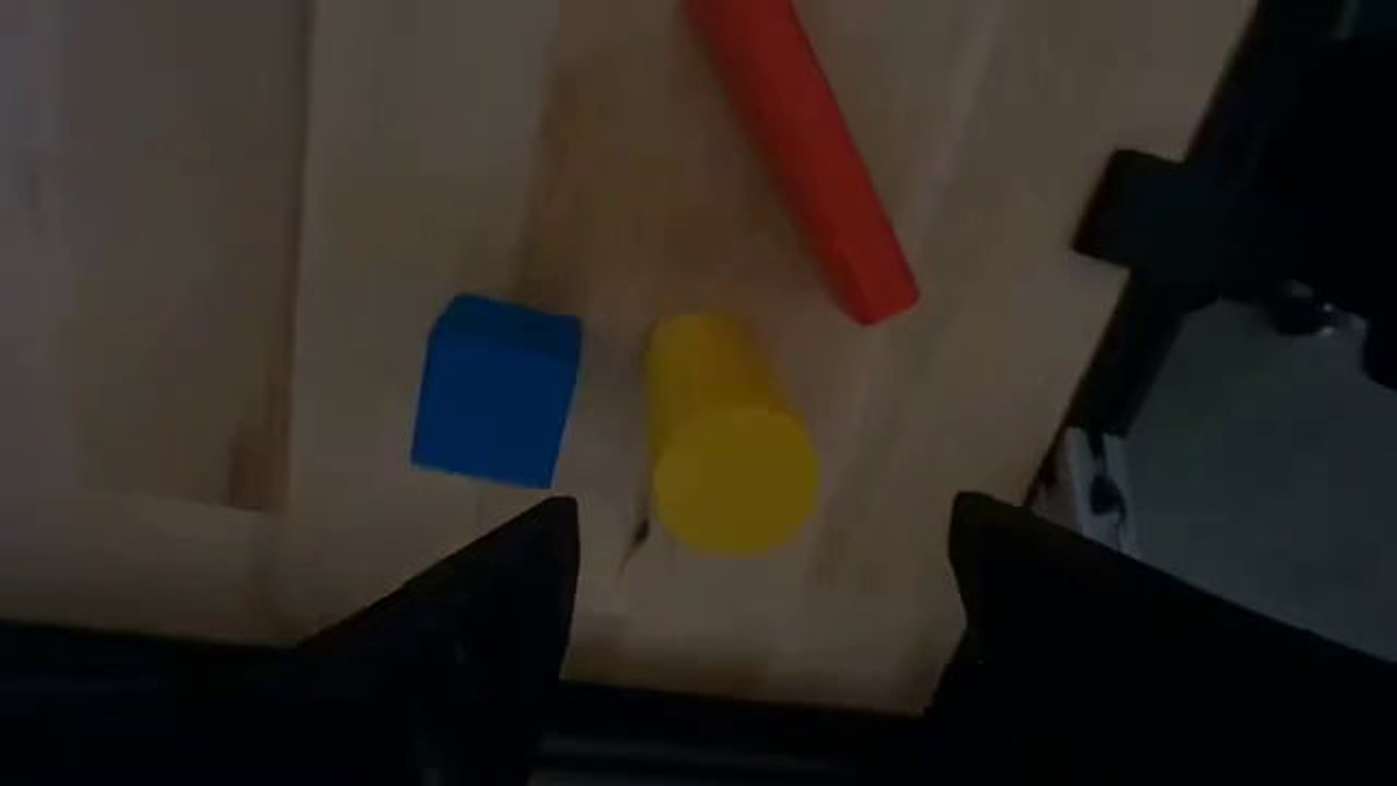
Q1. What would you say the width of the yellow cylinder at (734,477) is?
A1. About 1.0 inches.

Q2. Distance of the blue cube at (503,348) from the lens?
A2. About 5.4 inches.

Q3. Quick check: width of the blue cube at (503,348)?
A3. About 1.1 inches.

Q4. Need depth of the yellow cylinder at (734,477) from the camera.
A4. About 4.6 inches.

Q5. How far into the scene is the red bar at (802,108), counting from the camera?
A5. About 5.0 inches.

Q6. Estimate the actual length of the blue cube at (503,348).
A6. About 1.5 inches.

